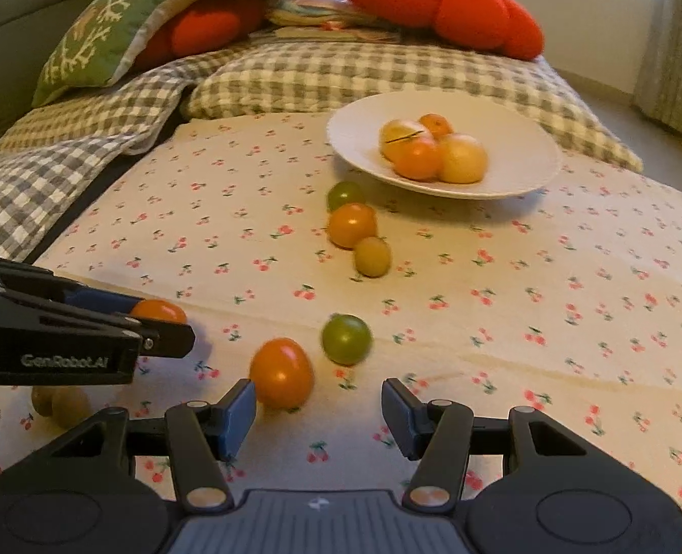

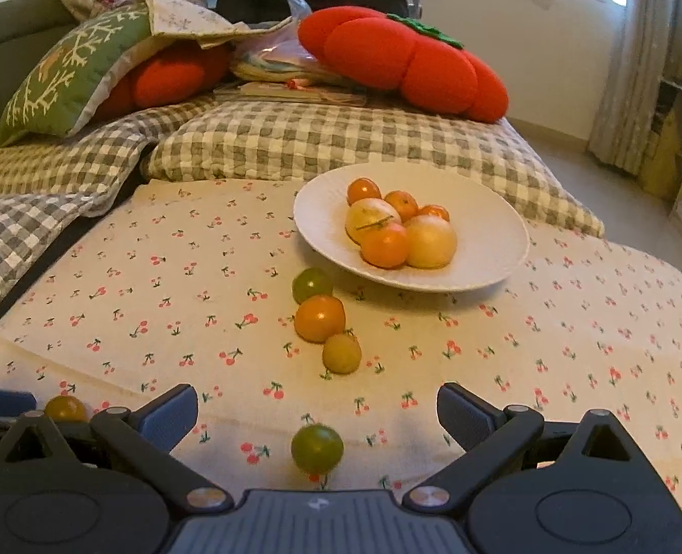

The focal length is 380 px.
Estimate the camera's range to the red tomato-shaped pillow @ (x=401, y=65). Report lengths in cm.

~45.9 centimetres

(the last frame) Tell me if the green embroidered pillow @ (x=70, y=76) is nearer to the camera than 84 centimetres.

yep

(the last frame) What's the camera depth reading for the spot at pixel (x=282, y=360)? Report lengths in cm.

~25.0 centimetres

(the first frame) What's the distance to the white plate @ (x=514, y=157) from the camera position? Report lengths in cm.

~31.3 centimetres

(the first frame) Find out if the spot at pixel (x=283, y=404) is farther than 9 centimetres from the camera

yep

